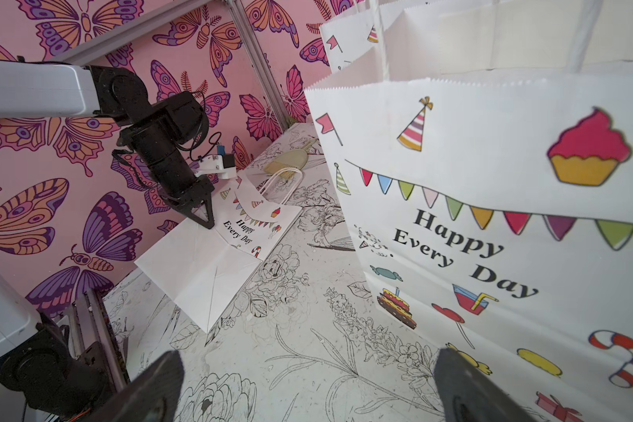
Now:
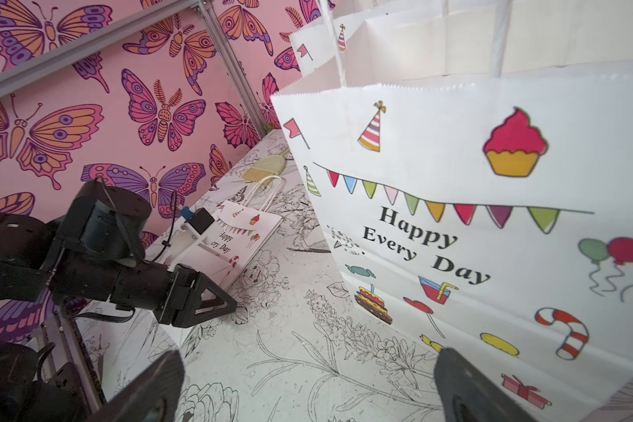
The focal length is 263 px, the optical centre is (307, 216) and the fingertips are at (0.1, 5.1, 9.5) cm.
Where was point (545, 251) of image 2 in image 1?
[612, 270]
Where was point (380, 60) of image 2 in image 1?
[418, 53]
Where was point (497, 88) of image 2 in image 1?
[573, 85]
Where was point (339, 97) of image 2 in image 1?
[380, 92]
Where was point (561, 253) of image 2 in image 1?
out of view
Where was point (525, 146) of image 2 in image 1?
[602, 152]
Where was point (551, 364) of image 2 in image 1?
[600, 389]
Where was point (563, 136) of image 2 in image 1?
out of view
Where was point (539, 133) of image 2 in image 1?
[622, 137]
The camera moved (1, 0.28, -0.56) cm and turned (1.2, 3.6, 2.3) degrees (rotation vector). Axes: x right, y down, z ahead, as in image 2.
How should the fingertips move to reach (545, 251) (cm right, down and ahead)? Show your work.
Match in image 1: (612, 270)
Lens distortion: small
Without the rotation = (612, 270) rotated by (-1.2, -3.6, -2.3) degrees = (579, 261)
Disparity in x = 579 − 545 = 34 px
Pixels from centre = 579 − 307 = 272 px
Depth = (focal length × move right − pixels from centre × move ahead) / disparity = (263 × 1 − 272 × (-0.56)) / 34 = (263 − (-152.32)) / 34 = 415.32 / 34 = 12.2 cm
Right of the camera = (x − centre x) × depth / focal length = (545 − 307) × 12.2 / 263 = 11.0 cm
Down from the camera = (y − centre y) × depth / focal length = (251 − 216) × 12.2 / 263 = 1.6 cm
From the fingertips = (right, down, depth) − fingertips = (11.0, 1.6, 12.2) − (0.1, 5.1, 9.5) = (10.9, -3.5, 2.7) cm
If I closed now, would that point be between the fingertips? no
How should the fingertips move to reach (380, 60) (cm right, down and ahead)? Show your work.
Match in image 1: (418, 53)
Lens distortion: small
Without the rotation = (418, 53) rotated by (-1.2, -3.6, -2.3) degrees = (392, 60)
Disparity in x = 392 − 380 = 12 px
Pixels from centre = 392 − 307 = 85 px
Depth = (focal length × move right − pixels from centre × move ahead) / disparity = (263 × 1 − 85 × (-0.56)) / 12 = (263 − (-47.6)) / 12 = 310.6 / 12 = 25.9 cm
Right of the camera ≈ 7.2 cm
Down from the camera ≈ -14.3 cm
From the fingertips = (right, down, depth) − fingertips = (7.2, -14.3, 25.9) − (0.1, 5.1, 9.5) = (7.1, -19.4, 16.4) cm
If I closed now, would that point be between the fingertips? no
